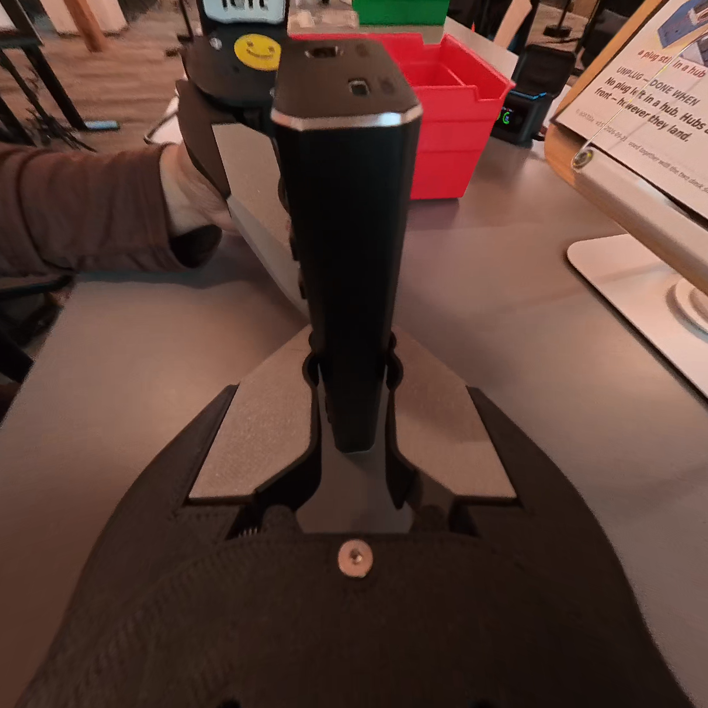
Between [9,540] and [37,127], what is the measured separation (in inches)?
130.71

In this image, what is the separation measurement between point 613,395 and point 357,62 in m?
0.244

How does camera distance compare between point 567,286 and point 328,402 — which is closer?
point 328,402

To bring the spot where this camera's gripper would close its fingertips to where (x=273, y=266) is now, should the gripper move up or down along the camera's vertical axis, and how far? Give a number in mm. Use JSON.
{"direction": "up", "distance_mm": 25}

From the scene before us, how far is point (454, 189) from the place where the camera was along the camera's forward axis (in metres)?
0.333

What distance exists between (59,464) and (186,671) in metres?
0.205

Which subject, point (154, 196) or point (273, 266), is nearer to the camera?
point (273, 266)

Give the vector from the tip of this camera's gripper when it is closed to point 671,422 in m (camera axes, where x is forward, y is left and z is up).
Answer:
(0.039, -0.206, -0.058)

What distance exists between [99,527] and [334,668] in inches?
7.24

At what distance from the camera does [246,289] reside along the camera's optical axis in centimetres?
26.0

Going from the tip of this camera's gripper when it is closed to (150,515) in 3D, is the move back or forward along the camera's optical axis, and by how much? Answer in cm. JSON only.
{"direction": "back", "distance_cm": 9.3}

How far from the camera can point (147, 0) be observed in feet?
15.309

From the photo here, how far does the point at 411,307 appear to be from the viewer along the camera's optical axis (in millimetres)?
249

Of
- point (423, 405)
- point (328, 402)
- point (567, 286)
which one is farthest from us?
point (567, 286)

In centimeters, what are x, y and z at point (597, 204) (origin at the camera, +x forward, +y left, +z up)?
(20.6, -16.8, 10.4)

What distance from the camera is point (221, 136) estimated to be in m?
0.139

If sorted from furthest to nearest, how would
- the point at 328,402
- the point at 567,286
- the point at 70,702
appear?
the point at 567,286 > the point at 328,402 > the point at 70,702

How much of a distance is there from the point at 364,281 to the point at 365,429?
8.8cm

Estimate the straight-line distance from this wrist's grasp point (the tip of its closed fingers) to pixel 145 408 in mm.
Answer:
152

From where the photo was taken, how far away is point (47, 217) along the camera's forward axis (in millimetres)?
234

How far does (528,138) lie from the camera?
42.3 cm

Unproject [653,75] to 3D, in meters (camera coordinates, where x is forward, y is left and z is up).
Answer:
(0.187, -0.189, 0.176)

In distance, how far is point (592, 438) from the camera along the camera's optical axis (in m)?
0.186

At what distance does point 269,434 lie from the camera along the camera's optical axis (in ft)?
0.253

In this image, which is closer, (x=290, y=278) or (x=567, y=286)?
(x=290, y=278)

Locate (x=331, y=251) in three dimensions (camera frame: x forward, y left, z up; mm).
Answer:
(67, 5, 23)

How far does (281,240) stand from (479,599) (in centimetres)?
12.9
